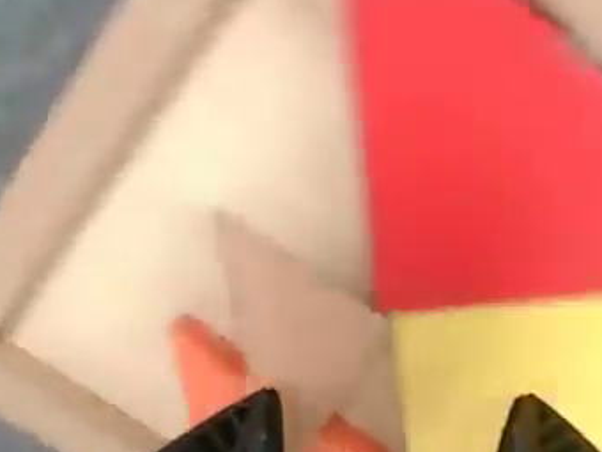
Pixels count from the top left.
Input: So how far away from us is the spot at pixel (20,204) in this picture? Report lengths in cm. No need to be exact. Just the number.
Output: 14
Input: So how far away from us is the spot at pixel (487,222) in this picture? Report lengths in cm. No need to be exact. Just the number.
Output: 13
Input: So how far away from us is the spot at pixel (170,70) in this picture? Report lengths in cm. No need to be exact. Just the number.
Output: 13
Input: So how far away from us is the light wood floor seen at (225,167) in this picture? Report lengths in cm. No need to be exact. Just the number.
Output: 14
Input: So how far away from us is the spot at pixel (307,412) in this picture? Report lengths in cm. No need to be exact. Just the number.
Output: 15
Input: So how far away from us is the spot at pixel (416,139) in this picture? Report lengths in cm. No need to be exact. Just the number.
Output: 13
